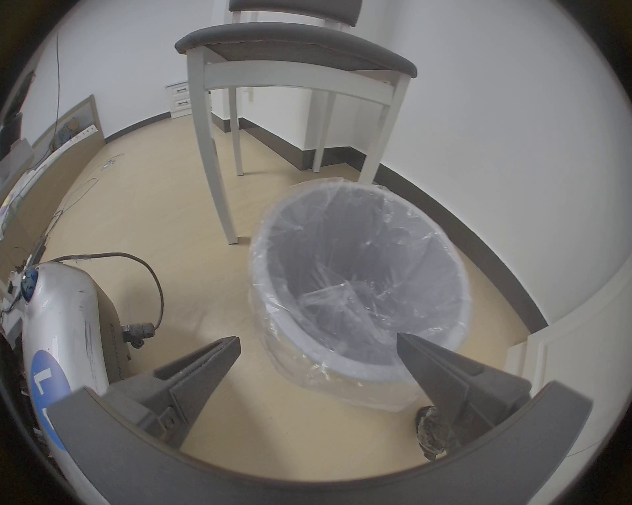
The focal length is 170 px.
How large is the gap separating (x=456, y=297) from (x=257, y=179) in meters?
0.706

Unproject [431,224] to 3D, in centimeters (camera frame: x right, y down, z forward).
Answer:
(15.2, -3.8, 19.7)

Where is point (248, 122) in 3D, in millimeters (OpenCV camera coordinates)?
(-450, -871, 912)

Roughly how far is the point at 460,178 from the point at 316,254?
2.030ft

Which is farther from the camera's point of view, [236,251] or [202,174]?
[202,174]

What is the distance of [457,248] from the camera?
1.871 ft

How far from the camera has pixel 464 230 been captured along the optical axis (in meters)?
0.526

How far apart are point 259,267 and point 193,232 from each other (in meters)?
0.439

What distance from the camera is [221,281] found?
1.178ft

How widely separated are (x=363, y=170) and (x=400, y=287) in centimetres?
28.5

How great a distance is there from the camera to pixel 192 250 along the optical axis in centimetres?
39.3

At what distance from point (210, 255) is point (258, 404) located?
1.156ft

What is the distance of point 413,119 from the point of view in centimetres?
48.5

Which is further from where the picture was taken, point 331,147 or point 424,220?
point 331,147

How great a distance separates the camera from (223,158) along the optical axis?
0.716m

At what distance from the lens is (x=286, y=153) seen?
73.5 centimetres

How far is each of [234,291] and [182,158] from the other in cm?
86.9

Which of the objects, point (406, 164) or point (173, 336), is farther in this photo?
point (406, 164)

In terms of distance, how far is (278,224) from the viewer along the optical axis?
167mm

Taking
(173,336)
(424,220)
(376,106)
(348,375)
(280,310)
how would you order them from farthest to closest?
(376,106) → (173,336) → (424,220) → (280,310) → (348,375)

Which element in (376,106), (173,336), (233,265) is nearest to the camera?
(173,336)

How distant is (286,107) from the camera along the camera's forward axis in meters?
0.598

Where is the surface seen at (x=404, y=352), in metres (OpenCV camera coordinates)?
(0.050, 0.056, 0.081)
